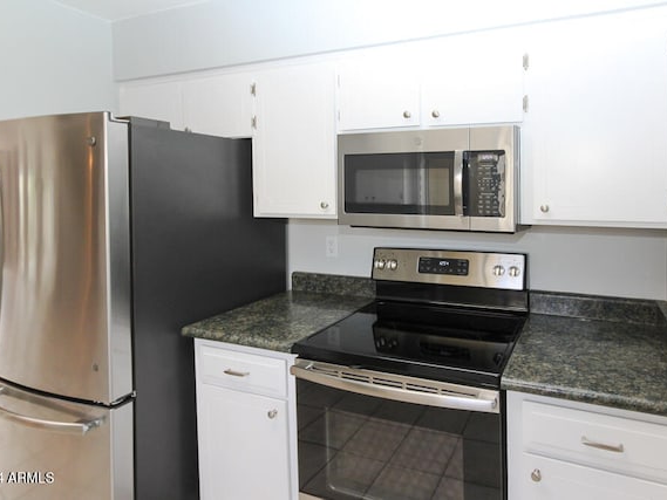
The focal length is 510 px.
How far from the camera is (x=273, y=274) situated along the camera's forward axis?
256 cm

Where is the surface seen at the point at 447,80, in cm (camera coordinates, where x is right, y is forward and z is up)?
(42, 190, 63)

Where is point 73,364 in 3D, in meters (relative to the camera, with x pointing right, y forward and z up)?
(-0.91, 1.82, -0.40)

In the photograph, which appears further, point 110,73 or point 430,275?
point 110,73

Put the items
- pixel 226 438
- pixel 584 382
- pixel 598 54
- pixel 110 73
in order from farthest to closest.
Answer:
pixel 110 73 → pixel 226 438 → pixel 598 54 → pixel 584 382

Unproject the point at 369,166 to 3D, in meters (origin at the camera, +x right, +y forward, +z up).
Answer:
(0.14, 2.03, 0.33)

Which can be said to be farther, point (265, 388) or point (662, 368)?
point (265, 388)

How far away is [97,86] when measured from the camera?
2593 millimetres

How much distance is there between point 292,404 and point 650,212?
4.48ft

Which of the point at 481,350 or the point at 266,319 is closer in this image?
the point at 481,350

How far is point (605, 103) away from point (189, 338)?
5.73ft

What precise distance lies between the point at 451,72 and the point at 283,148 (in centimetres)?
78

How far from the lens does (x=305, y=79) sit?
2179mm

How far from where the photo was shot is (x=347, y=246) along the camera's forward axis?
8.17 feet

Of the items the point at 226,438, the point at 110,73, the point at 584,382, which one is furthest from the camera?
the point at 110,73

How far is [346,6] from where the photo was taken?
2.08 metres

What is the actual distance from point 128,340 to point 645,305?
6.19 feet

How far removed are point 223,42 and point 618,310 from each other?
2.03 meters

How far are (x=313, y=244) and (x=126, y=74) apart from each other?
1.29 meters

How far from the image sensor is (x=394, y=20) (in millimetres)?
1984

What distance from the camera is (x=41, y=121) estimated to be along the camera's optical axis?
181 centimetres

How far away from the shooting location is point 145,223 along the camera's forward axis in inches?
72.4

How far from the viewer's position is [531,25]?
1766 millimetres
